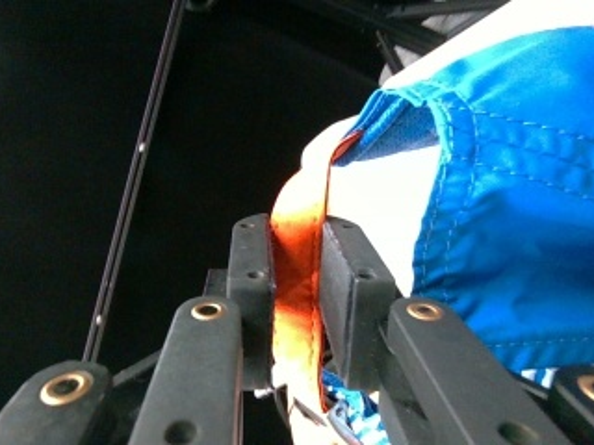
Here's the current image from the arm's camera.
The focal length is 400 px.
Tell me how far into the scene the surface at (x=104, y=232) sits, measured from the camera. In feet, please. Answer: 4.0 feet, roughly.
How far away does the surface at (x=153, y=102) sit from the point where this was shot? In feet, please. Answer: It's roughly 4.1 feet from the lens.
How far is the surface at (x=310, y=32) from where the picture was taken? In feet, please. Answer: Approximately 5.2 feet.
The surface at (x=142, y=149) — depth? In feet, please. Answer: Maybe 4.1 feet.
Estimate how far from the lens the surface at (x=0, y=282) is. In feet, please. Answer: The surface at (x=0, y=282) sits about 3.6 feet away.
